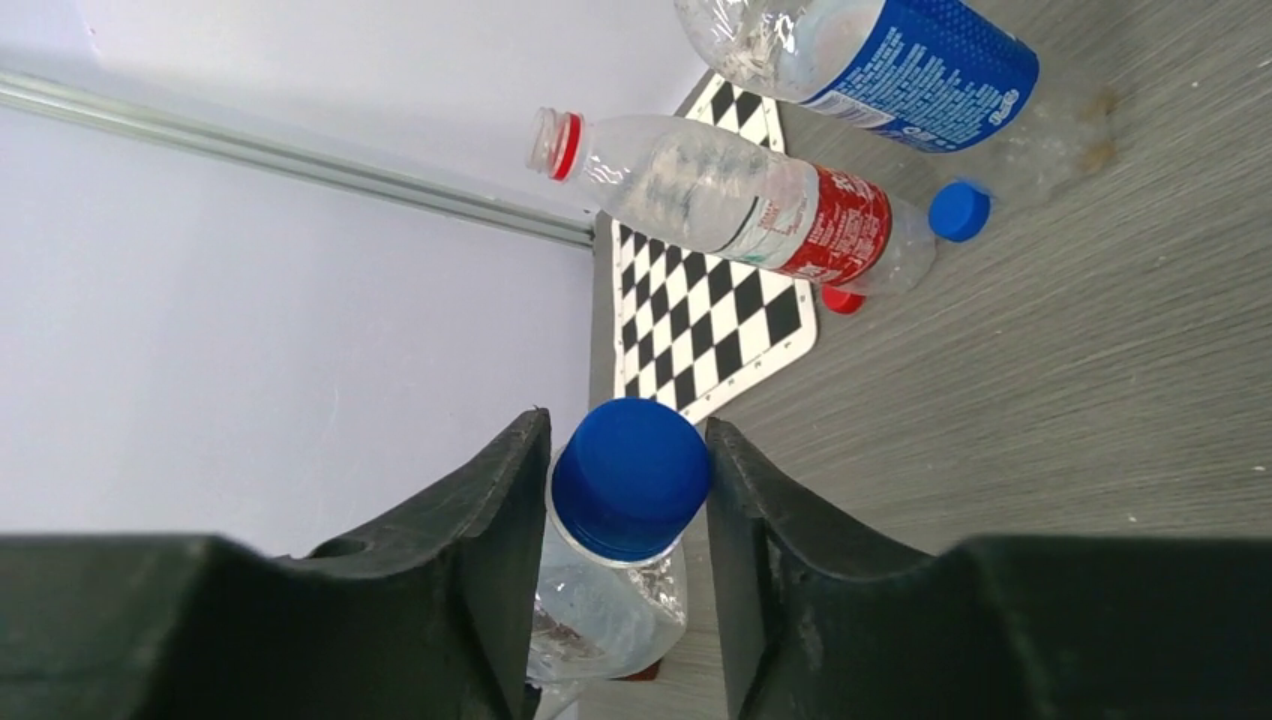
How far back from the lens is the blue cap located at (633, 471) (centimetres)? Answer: About 12.6 cm.
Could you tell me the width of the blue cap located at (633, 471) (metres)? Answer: About 0.028 m.
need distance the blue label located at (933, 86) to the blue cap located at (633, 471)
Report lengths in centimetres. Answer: About 20.3 cm.
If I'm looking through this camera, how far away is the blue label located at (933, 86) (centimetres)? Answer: About 24.1 cm.
